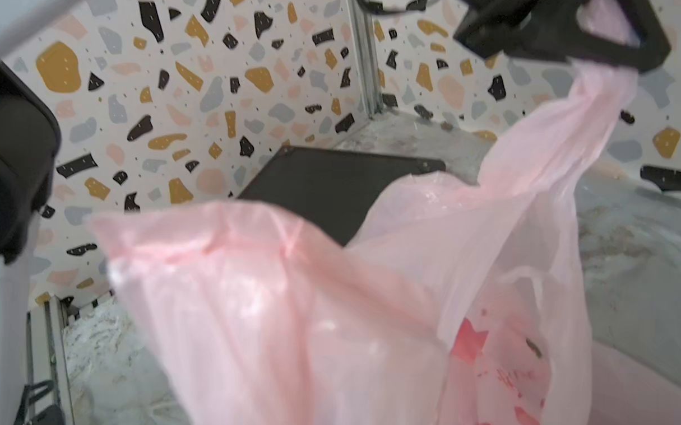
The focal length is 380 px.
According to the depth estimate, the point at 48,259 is 57.4 cm from the camera.
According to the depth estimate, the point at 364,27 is 77.1 cm from the camera.
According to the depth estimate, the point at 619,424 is 35.2 cm from the camera.
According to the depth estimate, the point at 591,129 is 23.3 cm from the camera.
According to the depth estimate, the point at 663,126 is 50.8 cm from the camera.
